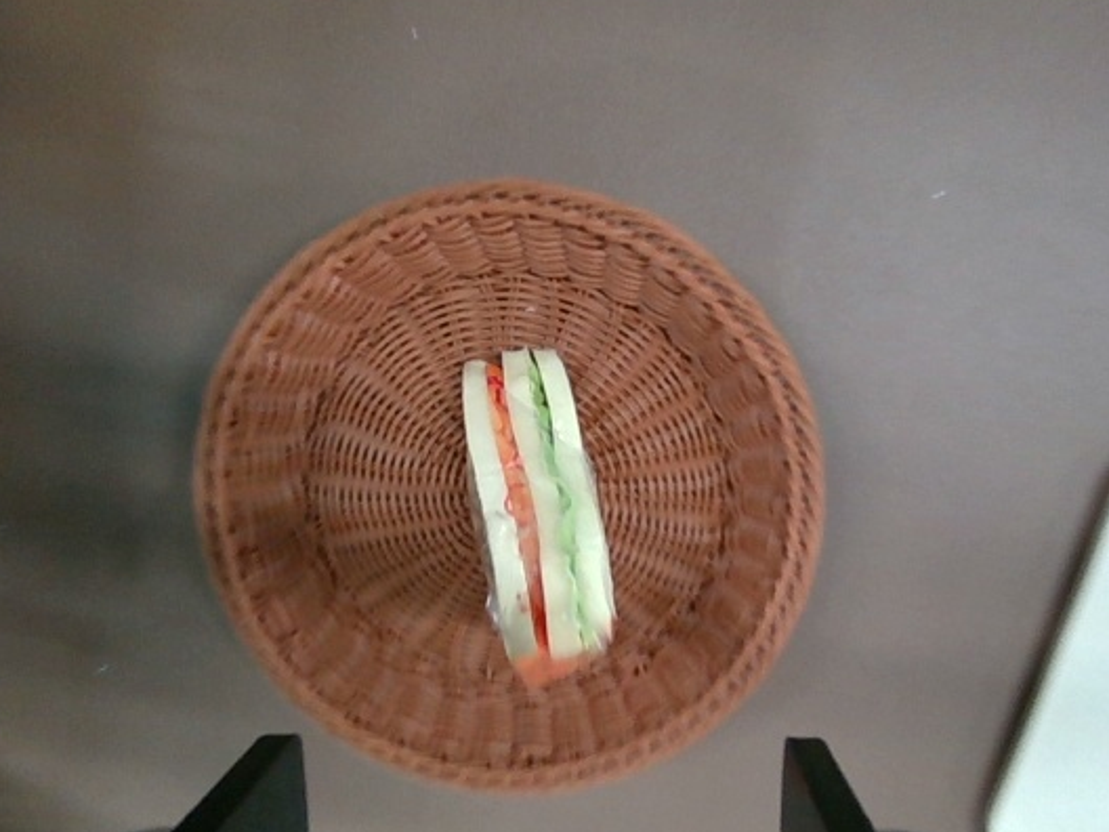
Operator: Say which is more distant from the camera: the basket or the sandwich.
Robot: The basket.
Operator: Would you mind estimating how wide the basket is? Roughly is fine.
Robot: 0.29 m.
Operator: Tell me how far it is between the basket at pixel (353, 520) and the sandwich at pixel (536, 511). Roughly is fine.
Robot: 0.13 m.
